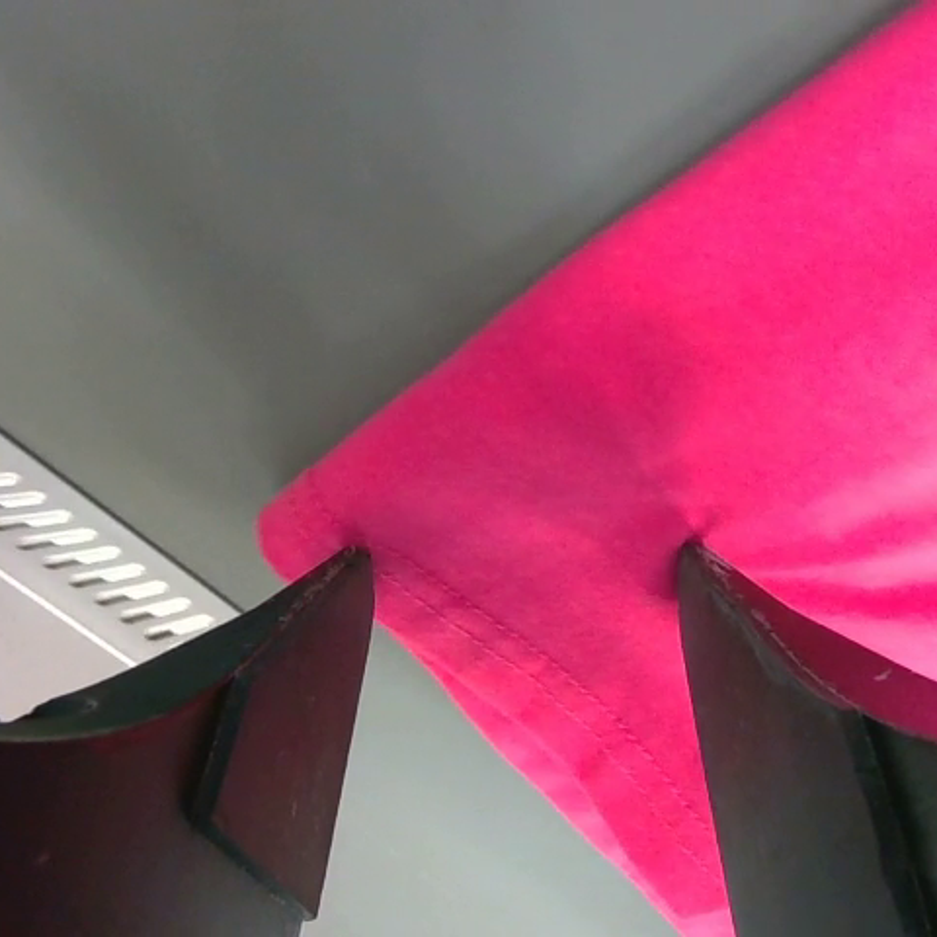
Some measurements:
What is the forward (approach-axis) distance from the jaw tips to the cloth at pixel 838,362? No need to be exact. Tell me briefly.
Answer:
The gripper's remaining advance to be level with the cloth at pixel 838,362 is 1 centimetre.
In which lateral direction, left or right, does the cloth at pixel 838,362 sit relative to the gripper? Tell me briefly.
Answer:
From the hand's current position, the cloth at pixel 838,362 is to the right.
